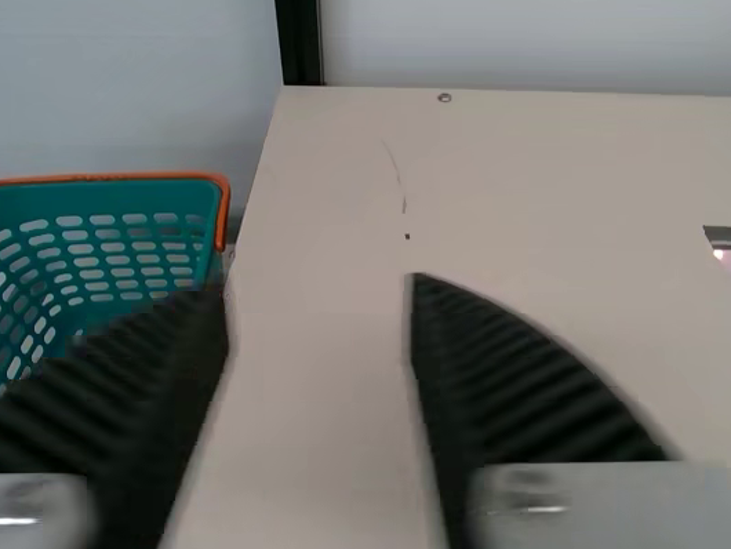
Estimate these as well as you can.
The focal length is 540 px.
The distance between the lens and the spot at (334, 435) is 30.2 cm.
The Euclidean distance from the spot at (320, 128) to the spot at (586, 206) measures 24.2 cm.
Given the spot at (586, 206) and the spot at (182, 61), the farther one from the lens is the spot at (182, 61).
